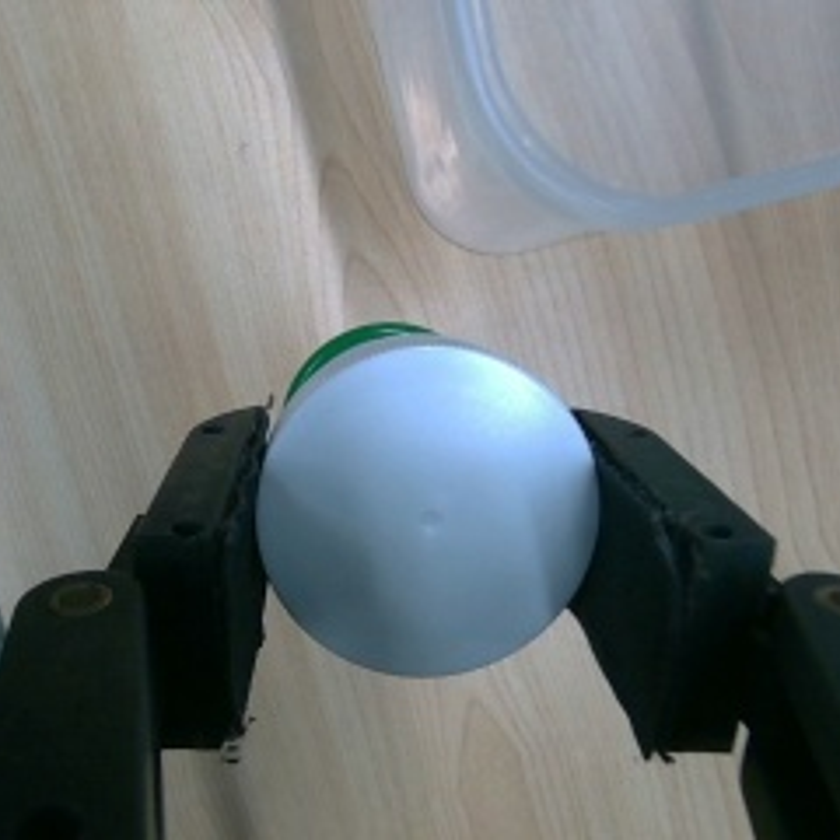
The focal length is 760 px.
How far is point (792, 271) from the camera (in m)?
0.241
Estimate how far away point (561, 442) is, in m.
0.088
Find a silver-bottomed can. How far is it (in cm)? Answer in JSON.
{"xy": [421, 526], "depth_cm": 8.7}
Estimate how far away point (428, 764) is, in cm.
25.0
